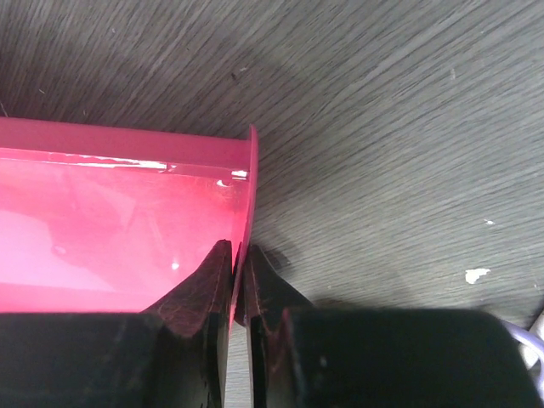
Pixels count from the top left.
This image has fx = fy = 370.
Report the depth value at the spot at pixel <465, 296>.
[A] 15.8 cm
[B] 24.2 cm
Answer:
[A] 15.8 cm
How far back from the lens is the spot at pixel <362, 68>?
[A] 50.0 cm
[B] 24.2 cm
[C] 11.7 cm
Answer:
[C] 11.7 cm
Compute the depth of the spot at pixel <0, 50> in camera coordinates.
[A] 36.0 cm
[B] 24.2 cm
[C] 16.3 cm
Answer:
[C] 16.3 cm
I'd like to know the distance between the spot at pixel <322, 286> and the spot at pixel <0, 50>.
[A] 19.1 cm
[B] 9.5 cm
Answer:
[A] 19.1 cm
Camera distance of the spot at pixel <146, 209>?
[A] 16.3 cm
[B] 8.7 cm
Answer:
[A] 16.3 cm
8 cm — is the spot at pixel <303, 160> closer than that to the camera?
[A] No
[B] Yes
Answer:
[A] No
